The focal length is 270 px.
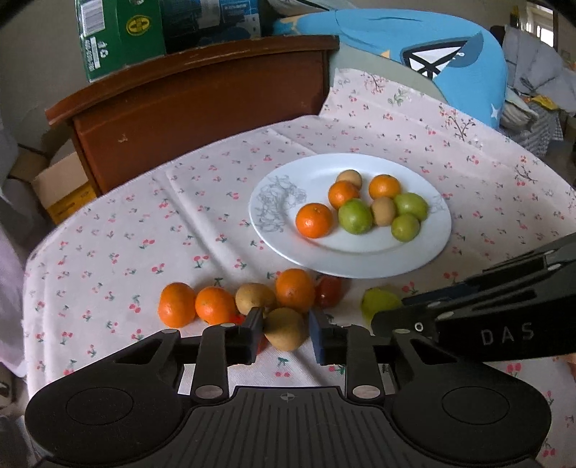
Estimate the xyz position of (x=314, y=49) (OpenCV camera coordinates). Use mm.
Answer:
(45, -342, 367)

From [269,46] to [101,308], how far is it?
1.342 ft

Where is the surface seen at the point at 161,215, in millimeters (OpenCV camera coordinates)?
(-144, -38, 280)

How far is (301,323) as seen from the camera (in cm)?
15.0

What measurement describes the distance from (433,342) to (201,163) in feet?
1.169

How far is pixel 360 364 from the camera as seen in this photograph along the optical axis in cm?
7.5

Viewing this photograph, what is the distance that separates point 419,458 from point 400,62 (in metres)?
0.442

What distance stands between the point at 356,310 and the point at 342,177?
140mm

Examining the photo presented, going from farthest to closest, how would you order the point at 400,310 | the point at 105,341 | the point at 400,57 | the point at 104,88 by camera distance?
the point at 400,57 > the point at 104,88 > the point at 105,341 > the point at 400,310

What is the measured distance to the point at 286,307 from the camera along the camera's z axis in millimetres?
173

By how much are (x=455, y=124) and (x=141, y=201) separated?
434 mm

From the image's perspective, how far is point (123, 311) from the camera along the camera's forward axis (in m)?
0.192

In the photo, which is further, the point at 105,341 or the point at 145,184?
the point at 145,184

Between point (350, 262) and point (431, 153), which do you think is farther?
point (431, 153)

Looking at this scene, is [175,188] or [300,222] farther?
[175,188]

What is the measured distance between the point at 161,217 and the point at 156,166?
13.5cm

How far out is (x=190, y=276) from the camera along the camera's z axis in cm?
21.6

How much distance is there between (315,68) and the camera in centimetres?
40.7

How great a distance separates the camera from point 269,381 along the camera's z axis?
152 mm

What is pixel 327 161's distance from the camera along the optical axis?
318 mm

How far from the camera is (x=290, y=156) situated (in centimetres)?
35.7

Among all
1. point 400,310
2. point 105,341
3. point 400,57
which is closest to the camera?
point 400,310

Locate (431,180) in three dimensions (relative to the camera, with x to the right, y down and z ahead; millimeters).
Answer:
(183, -88, 302)
